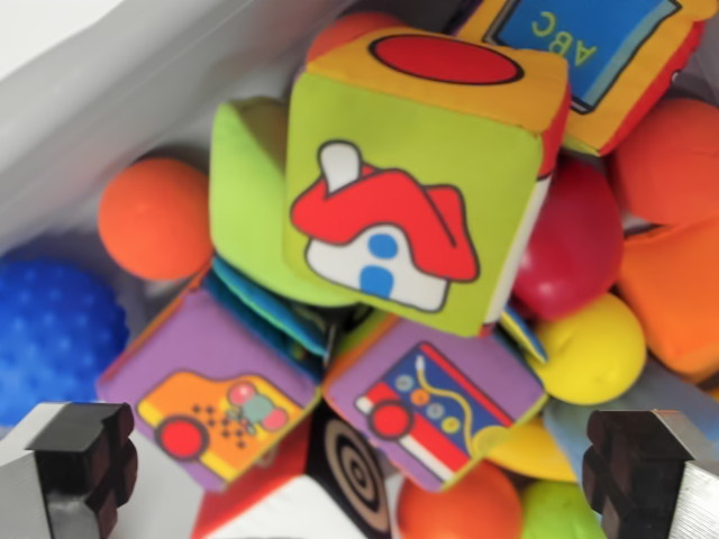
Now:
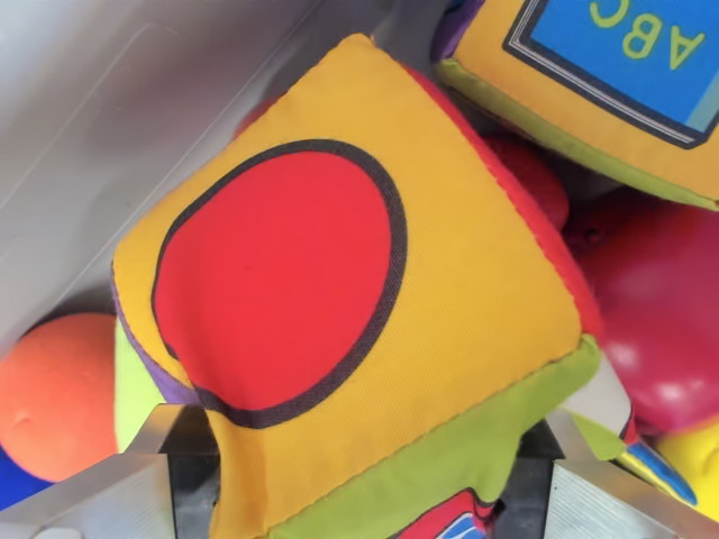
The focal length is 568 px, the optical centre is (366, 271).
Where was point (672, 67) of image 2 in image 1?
[576, 64]
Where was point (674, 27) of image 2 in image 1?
[579, 41]
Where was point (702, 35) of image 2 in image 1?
[595, 47]
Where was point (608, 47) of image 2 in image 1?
[541, 47]
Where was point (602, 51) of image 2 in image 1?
[538, 46]
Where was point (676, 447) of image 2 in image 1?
[548, 332]
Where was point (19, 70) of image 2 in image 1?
out of view
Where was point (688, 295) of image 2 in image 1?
[568, 220]
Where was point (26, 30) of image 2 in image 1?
out of view
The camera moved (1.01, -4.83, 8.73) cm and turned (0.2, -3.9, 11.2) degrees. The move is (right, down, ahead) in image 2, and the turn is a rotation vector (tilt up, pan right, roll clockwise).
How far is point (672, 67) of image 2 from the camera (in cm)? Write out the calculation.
Same point in image 1: (576, 64)
Lens distortion: small
Corrected for the turn = (576, 64) rotated by (-0.2, 3.9, -11.2) degrees = (575, 19)
Disparity in x = 575 - 672 = -97 px
Pixels from centre = 575 - 366 = 209 px
Depth = (focal length × move right - pixels from centre × move ahead) / disparity = (568 × 1.01 - 209 × 8.73) / (-97) = (573.68 - 1824.57) / (-97) = -1250.89 / (-97) = 12.9 cm
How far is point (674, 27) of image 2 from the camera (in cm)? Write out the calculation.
Same point in image 1: (579, 41)
Lens distortion: small
Corrected for the turn = (579, 41) rotated by (-0.2, 3.9, -11.2) degrees = (573, -4)
Disparity in x = 573 - 674 = -101 px
Pixels from centre = 573 - 366 = 207 px
Depth = (focal length × move right - pixels from centre × move ahead) / disparity = (568 × 1.01 - 207 × 8.73) / (-101) = (573.68 - 1807.11) / (-101) = -1233.43 / (-101) = 12.2 cm
